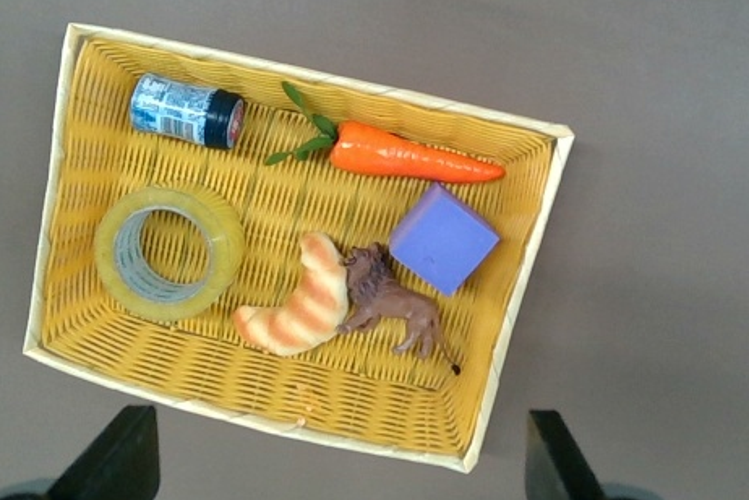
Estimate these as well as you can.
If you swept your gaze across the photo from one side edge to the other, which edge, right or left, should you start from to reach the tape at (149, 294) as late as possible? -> right
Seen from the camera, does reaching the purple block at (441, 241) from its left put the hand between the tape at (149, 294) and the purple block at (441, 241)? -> yes
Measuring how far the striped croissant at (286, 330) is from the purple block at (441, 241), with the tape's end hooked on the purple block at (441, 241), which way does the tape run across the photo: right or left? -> left
